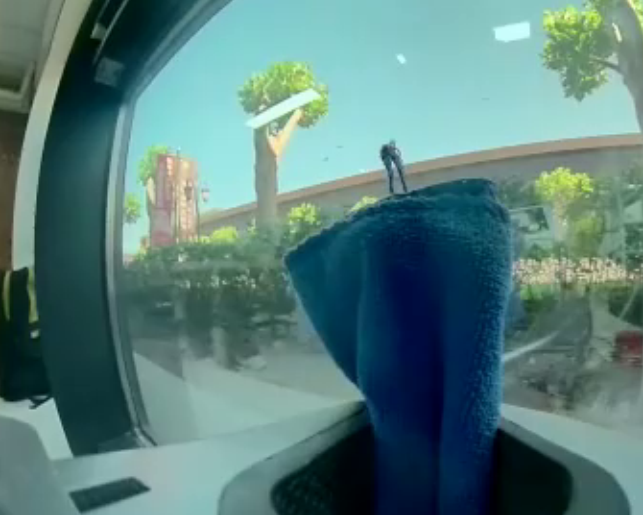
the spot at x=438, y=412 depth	0.069 m
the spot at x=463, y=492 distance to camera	0.061 m
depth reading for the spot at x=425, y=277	0.074 m
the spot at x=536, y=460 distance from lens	0.048 m
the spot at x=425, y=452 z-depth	0.069 m
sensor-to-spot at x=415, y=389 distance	0.073 m
